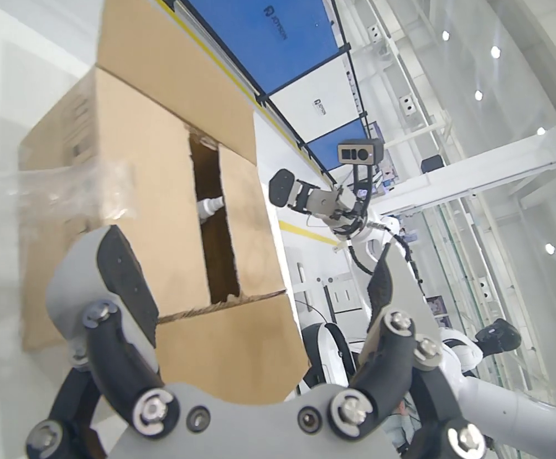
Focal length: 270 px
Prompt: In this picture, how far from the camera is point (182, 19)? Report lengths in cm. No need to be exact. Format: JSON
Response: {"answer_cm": 202}

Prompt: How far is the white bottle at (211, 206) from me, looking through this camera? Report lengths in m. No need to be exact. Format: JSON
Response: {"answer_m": 0.37}

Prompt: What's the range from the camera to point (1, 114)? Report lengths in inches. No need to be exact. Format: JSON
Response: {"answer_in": 10}

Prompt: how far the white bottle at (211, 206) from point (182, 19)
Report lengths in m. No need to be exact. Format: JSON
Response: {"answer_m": 2.44}

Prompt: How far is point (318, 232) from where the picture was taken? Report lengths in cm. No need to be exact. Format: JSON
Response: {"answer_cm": 368}

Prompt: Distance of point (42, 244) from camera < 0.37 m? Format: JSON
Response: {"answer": true}

